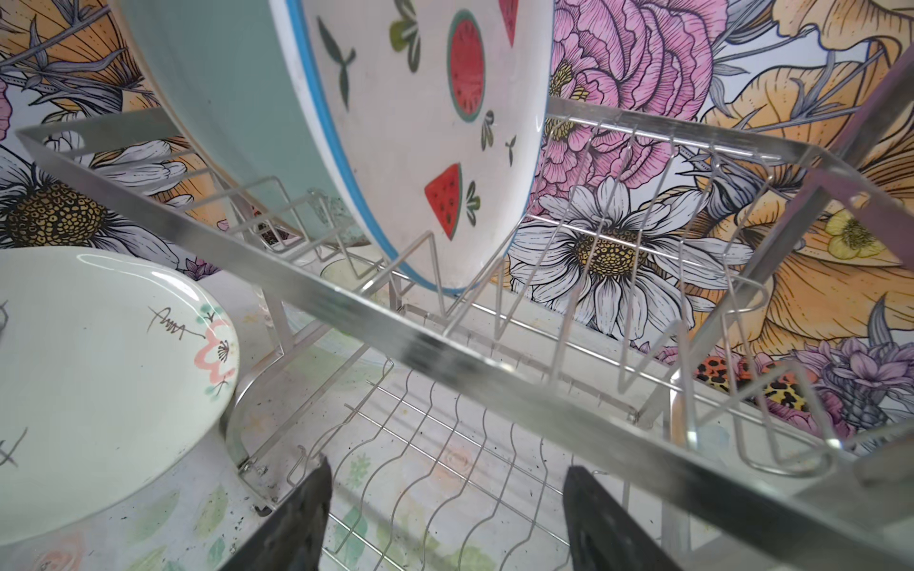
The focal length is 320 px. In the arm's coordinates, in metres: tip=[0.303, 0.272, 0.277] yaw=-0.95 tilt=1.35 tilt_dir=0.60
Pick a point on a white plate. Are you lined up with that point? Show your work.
White plate: pixel (119, 341)
Spot straight below the gripper: (444, 485)
Offset right in the picture ≈ -0.246 m
Offset up in the picture ≈ 0.138 m
Picture right, in the arm's axes = (cos(yaw), sin(yaw)) = (cos(-0.95), sin(-0.95)) = (0.582, -0.813)
Picture up, in the arm's axes = (-sin(yaw), cos(yaw)) = (0.813, 0.582)
Move = offset right × picture right + offset up × picture up = -0.246 × (0.582, -0.813) + 0.138 × (0.813, 0.582) = (-0.031, 0.280) m
Target = tip + move = (0.303, 0.272) + (-0.031, 0.280) = (0.272, 0.552) m
Distance to move = √((-0.031)² + 0.280²) = 0.282 m
Lined up (within 0.02 m)? 0.282 ≥ 0.02, so no
